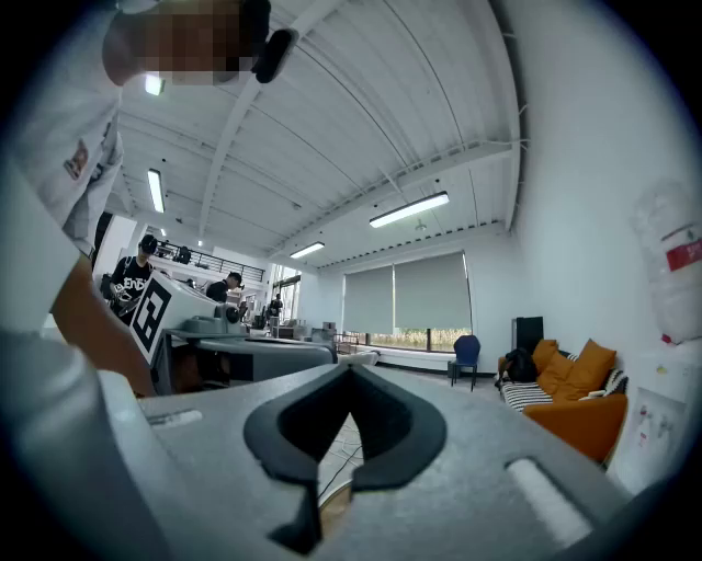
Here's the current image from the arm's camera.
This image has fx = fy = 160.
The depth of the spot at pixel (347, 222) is 10.4 ft.
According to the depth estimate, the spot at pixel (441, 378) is 8.9 ft from the camera.
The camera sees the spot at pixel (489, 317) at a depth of 8.5 ft.
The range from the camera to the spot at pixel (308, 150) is 5.5 ft.
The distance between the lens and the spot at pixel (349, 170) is 6.5 ft.
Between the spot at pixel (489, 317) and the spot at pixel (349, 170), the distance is 11.6 ft.
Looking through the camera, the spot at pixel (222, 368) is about 0.3 ft away.
